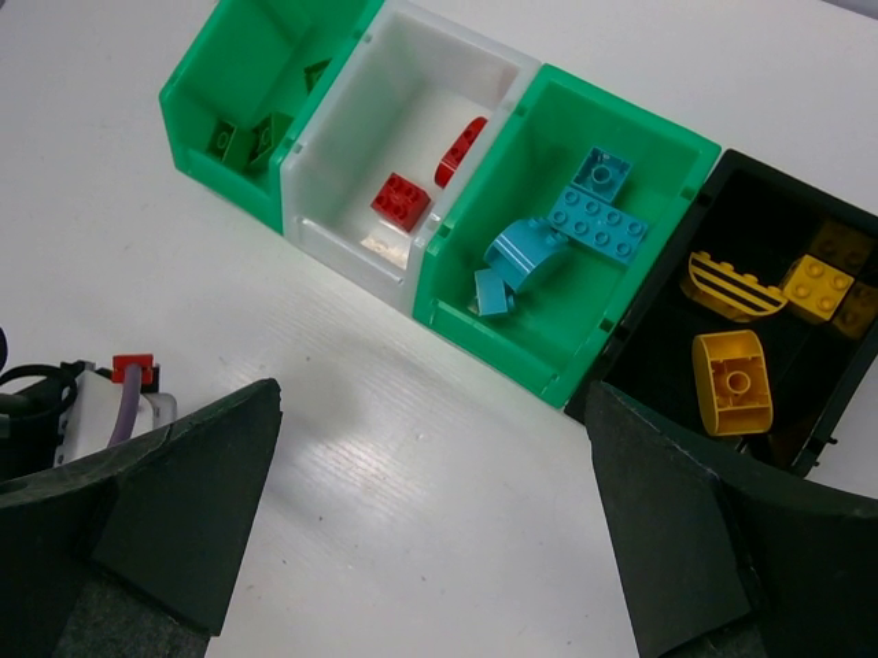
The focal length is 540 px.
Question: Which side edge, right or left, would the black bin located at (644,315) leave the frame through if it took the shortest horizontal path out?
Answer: right

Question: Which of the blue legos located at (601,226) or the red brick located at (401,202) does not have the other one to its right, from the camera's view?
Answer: the blue legos

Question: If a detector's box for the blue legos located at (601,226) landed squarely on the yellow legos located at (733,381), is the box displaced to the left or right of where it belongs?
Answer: right

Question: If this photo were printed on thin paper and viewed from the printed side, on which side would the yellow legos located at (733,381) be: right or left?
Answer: right

